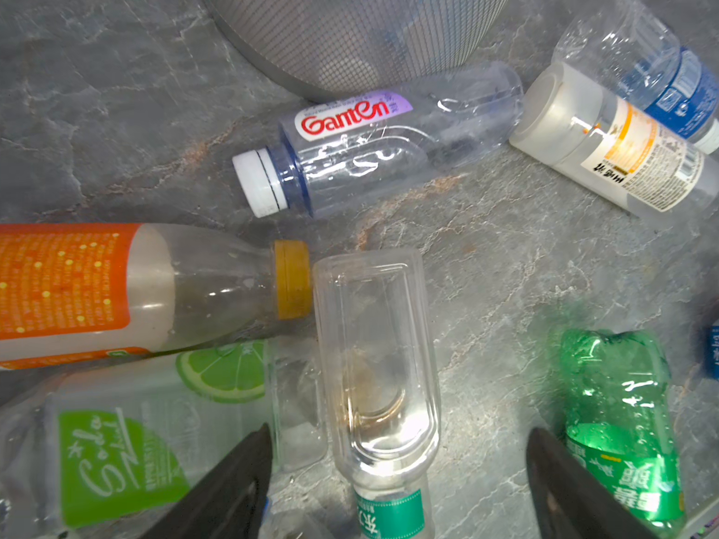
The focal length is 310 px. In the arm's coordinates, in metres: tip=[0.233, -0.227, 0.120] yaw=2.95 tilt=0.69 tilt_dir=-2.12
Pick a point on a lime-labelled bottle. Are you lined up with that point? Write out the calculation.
Lime-labelled bottle: at (97, 449)
Going straight down, the gripper lands at: (355, 410)
Gap right in the image ~ -0.099 m
Gap up in the image ~ -0.006 m
Image right, in the arm's axes = (cos(yaw), sin(yaw)) = (cos(2.95), sin(2.95)) = (-0.982, 0.190)
Image up, in the arm's axes = (-sin(yaw), cos(yaw)) = (-0.190, -0.982)
Move = gap right * image right + gap up * image up = -0.099 * (-0.982, 0.190) + (-0.006) * (-0.190, -0.982) = (0.098, -0.013) m
Goal = tip + move = (0.233, -0.227) + (0.098, -0.013) = (0.331, -0.240) m
Distance to move = sqrt(0.098**2 + (-0.013)**2) = 0.099 m
Lined up (within 0.02 m)? 0.099 >= 0.02, so no
